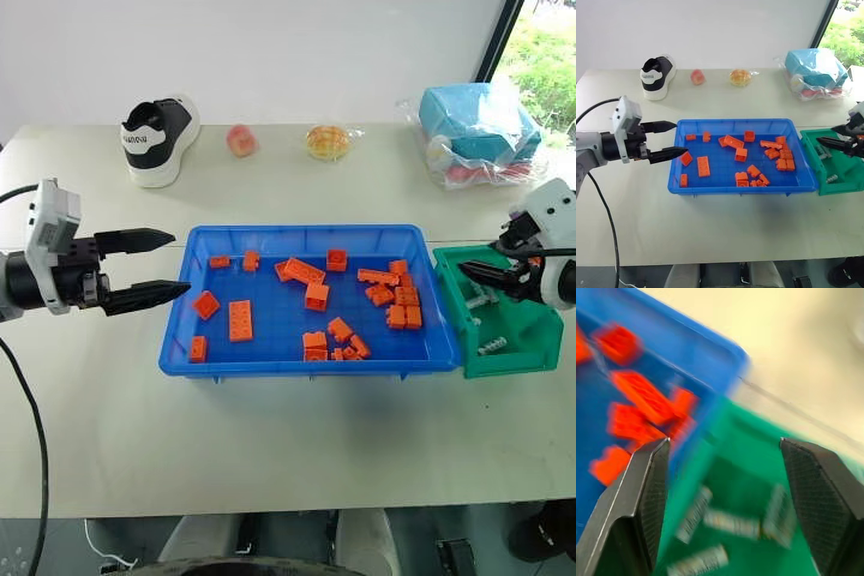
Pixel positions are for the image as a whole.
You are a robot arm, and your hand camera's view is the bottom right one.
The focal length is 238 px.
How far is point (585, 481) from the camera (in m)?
0.196
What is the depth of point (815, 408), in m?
0.268
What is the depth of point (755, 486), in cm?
21.6
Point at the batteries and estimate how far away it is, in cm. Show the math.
Pixel: (694, 514)
Opposite edges: (680, 540), (708, 488)
Size in the image = √((708 - 680)² + (540 - 488)²) = 59 px
Physical size ≈ 4.8 cm
Distance from the camera = focal length · physical size / size in the image = 238 · 4.8 / 59 = 19.4 cm
